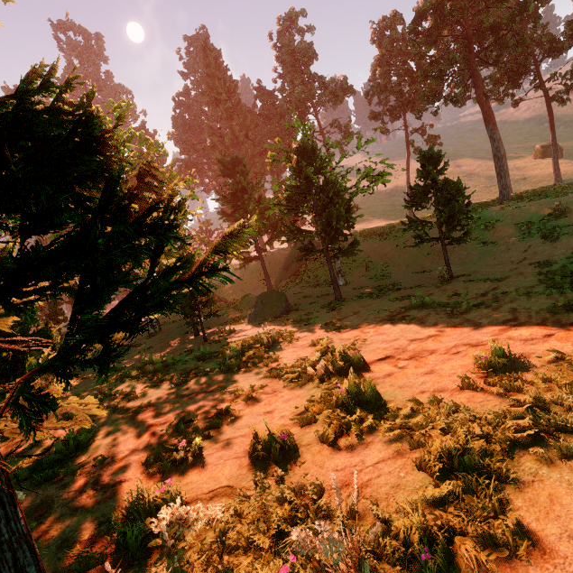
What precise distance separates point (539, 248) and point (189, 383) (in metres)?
17.5

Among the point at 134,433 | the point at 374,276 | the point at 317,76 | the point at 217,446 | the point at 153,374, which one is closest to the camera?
the point at 217,446

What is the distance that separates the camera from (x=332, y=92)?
125 ft

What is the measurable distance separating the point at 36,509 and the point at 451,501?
5381mm

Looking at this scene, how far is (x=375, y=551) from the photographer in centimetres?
236

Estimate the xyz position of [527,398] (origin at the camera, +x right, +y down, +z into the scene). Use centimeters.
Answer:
(312, 145, 375)

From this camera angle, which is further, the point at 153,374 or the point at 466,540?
the point at 153,374

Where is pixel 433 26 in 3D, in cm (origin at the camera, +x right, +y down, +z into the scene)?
(1102, -1947, 2163)

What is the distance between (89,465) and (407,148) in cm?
4258

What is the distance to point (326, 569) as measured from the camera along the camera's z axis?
2113 millimetres

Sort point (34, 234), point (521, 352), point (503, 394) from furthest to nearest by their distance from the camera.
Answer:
1. point (521, 352)
2. point (503, 394)
3. point (34, 234)

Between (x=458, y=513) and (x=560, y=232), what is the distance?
18.7 m

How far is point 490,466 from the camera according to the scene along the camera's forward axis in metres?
2.78

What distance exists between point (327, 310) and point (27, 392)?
40.1 feet

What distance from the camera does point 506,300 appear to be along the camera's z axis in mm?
8183

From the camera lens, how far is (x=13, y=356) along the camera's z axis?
6316 mm

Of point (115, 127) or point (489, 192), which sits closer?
point (115, 127)

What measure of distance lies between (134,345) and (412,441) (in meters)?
17.1

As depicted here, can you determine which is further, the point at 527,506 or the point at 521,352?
the point at 521,352

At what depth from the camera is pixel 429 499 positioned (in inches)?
107

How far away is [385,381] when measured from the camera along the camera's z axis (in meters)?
5.32

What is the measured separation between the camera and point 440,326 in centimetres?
749

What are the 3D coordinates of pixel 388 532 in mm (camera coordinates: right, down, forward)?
(880, 2128, 2498)
